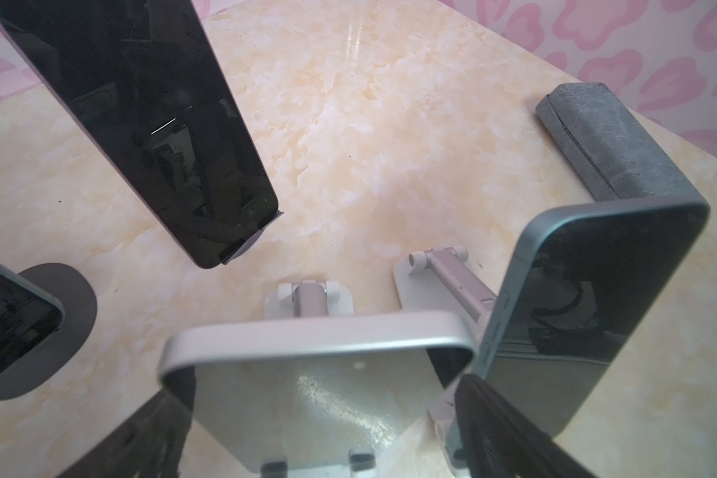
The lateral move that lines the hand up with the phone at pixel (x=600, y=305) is 11 cm right.
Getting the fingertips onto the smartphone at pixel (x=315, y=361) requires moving 0 cm left, 4 cm up and 2 cm back.
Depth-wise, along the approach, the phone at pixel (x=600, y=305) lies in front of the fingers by 2 cm.
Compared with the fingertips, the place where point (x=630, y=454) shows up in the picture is lower.
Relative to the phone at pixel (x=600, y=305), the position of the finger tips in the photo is lower.
